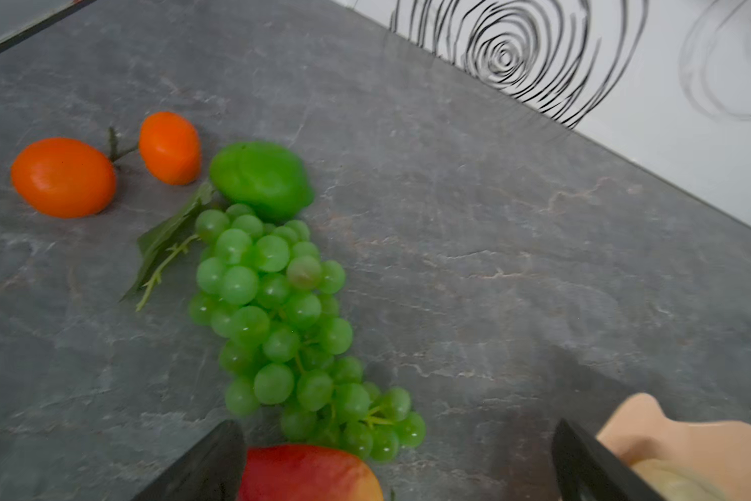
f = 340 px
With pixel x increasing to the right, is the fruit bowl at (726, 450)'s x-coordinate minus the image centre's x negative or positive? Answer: Positive
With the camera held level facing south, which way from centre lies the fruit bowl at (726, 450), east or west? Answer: West
